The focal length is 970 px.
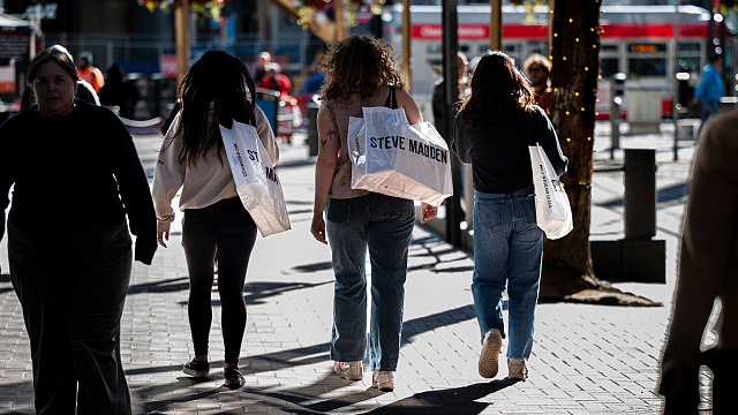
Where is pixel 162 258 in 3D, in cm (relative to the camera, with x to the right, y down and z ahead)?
(-188, 47, 886)

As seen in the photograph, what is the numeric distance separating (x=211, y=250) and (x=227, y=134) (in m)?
0.59

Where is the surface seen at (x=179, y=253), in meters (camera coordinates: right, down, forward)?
(-1.79, 0.43, 9.16)

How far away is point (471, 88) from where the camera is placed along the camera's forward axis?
17.0 ft

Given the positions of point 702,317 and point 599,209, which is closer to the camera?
point 702,317

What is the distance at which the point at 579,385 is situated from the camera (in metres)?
5.05

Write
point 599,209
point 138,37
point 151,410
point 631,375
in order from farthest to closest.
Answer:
point 138,37
point 599,209
point 631,375
point 151,410

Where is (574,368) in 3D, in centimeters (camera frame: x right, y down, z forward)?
(114, 89, 539)

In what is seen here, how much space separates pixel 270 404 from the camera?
4.62 metres

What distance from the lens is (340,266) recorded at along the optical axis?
4902mm

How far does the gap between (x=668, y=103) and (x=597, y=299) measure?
22.3 meters

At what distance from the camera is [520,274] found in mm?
5125

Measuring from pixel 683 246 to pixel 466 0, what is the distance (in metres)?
41.4

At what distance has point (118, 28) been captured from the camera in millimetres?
40750

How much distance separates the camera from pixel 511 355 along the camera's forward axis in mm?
5141

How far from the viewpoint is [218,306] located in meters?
6.95

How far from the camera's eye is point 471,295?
7.36 metres

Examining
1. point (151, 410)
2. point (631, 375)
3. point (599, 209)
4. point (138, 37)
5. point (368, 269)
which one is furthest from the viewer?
point (138, 37)

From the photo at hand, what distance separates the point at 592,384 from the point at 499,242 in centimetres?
88

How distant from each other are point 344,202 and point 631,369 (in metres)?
1.90

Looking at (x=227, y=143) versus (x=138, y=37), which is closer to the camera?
(x=227, y=143)

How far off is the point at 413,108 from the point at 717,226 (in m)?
2.76
